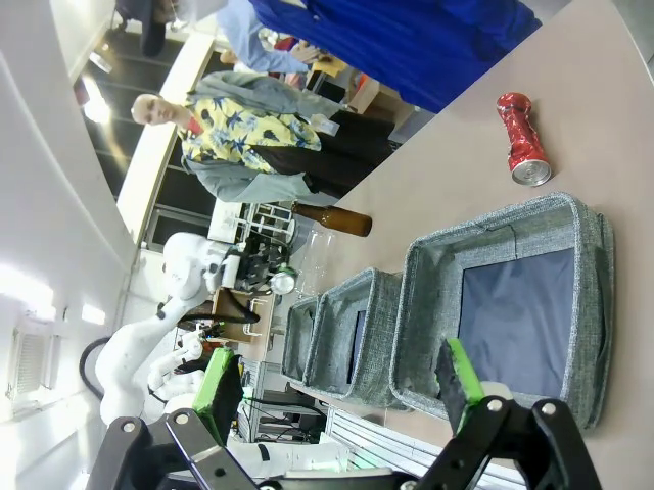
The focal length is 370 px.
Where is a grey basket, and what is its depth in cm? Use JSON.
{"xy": [428, 307], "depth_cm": 52.9}
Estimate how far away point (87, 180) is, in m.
3.164
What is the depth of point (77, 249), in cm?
317.5
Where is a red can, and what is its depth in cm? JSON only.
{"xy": [523, 153], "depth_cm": 39.0}
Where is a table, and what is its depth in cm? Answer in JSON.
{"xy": [598, 97], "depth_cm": 32.7}
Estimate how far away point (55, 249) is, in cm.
264.2
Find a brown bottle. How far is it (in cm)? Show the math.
Position in the image: (334, 216)
Edges: (293, 207), (371, 228)
Apparent span = sqrt((371 - 293)**2 + (228 - 207)**2) = 81 px
Real span ~ 19.2 cm
Distance = focal length * real span / apparent span = 370 * 19.2 / 81 = 87.7 cm
